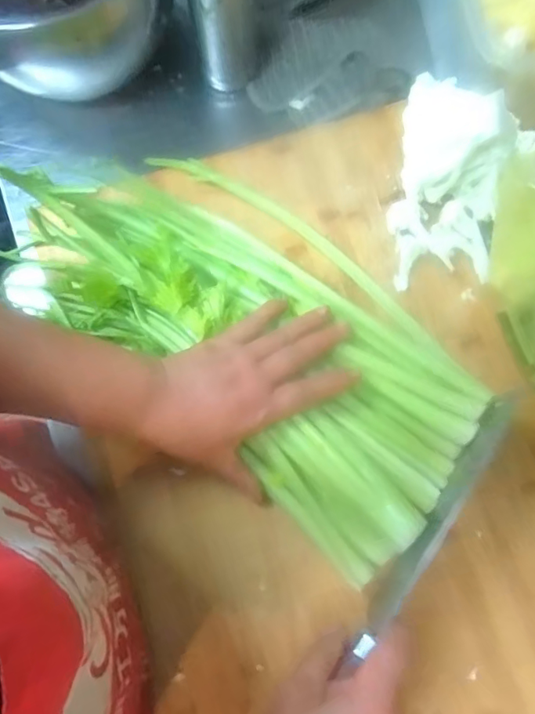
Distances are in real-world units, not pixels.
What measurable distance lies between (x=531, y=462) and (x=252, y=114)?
1.441 ft

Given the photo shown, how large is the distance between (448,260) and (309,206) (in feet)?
0.449

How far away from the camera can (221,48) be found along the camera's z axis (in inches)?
19.43

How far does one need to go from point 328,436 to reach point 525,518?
0.604 ft

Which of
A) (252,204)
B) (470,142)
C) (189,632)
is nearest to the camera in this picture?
(189,632)

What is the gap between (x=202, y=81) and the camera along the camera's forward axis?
53.6 cm

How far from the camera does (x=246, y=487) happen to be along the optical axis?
0.399 metres

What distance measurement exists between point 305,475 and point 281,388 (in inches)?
2.84

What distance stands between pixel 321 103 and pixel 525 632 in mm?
515

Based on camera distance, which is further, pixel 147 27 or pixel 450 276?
pixel 147 27

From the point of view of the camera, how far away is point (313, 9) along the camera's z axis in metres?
0.590

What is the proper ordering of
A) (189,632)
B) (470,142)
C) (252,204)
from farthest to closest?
1. (252,204)
2. (470,142)
3. (189,632)

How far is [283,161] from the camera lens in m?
0.481

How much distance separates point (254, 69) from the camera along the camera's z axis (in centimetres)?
52.9

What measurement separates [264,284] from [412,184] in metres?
0.159

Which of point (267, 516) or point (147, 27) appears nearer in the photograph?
point (267, 516)

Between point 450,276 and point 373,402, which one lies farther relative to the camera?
point 450,276

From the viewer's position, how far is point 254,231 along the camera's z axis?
464 millimetres

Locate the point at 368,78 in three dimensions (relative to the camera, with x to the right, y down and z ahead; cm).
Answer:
(10.0, -27.4, 50.3)

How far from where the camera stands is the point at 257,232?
465 mm

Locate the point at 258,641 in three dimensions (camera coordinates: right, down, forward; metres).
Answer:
(-0.006, 0.219, 0.376)

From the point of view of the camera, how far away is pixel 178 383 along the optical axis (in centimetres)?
34.7

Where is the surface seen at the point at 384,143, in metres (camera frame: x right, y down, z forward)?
(0.111, -0.203, 0.481)
